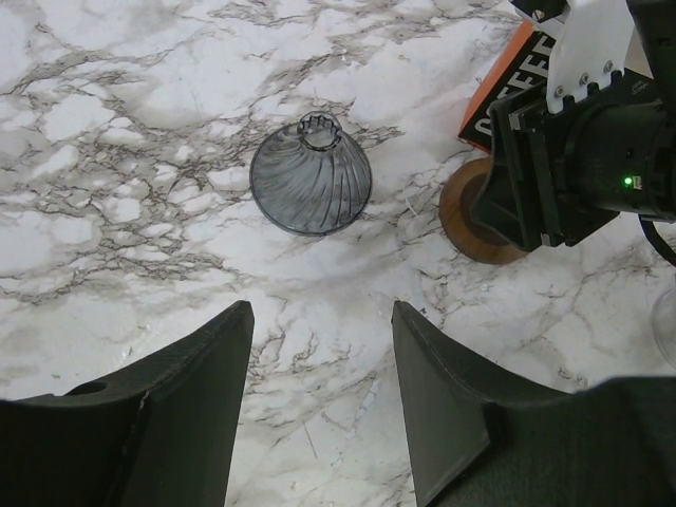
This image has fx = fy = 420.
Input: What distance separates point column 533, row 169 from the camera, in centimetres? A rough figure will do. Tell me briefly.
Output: From the lens, point column 533, row 169 is about 25 cm away.
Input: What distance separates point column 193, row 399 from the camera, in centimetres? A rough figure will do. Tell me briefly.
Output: From the lens, point column 193, row 399 is about 9 cm away.
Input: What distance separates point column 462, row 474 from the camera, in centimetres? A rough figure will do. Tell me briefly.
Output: From the lens, point column 462, row 474 is about 7 cm away.
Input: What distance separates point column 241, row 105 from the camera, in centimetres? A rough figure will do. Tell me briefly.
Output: From the lens, point column 241, row 105 is about 38 cm away.
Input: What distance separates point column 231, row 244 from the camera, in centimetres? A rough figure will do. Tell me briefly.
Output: From the lens, point column 231, row 244 is about 35 cm away.
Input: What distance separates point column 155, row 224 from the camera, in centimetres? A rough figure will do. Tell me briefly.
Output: From the lens, point column 155, row 224 is about 35 cm away.
